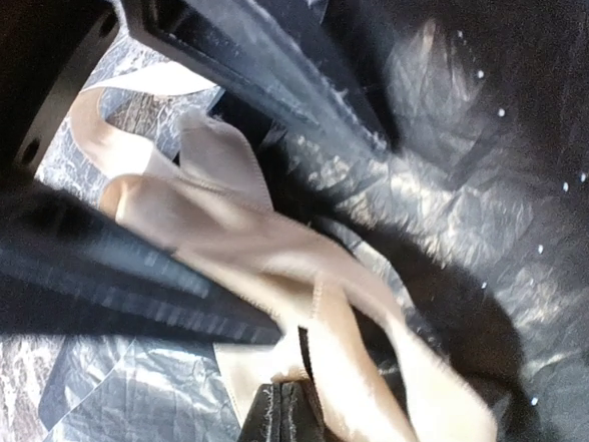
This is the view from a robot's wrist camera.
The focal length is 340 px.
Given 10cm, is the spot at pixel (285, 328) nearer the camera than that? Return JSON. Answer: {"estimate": true}
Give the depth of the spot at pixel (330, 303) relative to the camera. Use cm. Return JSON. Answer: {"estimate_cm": 8.0}
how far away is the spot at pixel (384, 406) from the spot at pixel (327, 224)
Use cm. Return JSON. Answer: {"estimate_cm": 6.2}
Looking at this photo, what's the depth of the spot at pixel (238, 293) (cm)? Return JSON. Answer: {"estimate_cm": 8.5}
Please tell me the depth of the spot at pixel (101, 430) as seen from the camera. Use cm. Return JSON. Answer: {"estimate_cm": 12.1}
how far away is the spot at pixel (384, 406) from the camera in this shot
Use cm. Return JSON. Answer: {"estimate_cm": 6.8}
